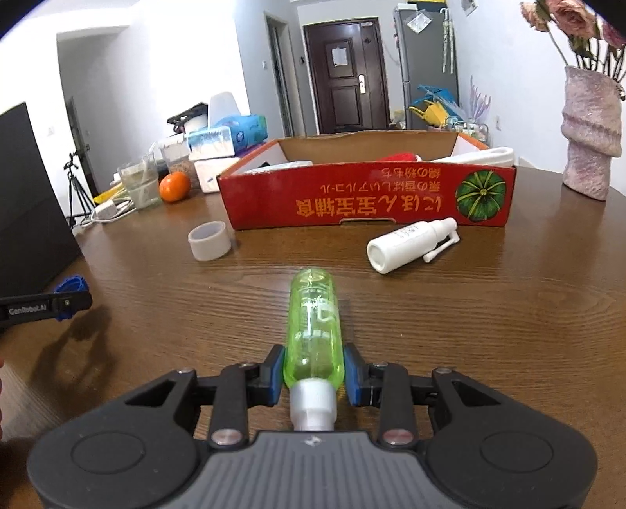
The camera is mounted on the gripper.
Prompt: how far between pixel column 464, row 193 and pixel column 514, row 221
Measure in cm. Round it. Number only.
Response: 9

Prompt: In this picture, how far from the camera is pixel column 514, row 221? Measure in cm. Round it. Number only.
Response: 28

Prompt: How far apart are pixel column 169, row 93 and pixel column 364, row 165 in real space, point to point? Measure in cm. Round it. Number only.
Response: 323

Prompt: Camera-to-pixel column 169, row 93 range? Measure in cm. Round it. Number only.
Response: 234

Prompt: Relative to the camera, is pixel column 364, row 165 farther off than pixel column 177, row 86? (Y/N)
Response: N

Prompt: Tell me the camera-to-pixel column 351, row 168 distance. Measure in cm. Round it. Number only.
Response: 27

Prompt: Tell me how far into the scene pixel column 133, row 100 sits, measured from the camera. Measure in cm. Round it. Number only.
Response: 242

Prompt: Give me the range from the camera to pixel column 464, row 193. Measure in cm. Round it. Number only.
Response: 26

